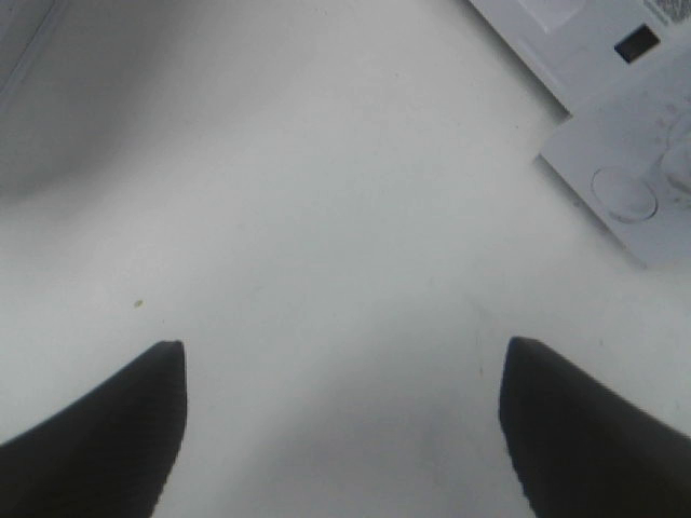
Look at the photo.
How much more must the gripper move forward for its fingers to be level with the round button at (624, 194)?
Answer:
around 171 mm
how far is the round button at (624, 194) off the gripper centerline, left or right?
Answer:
right 150 mm
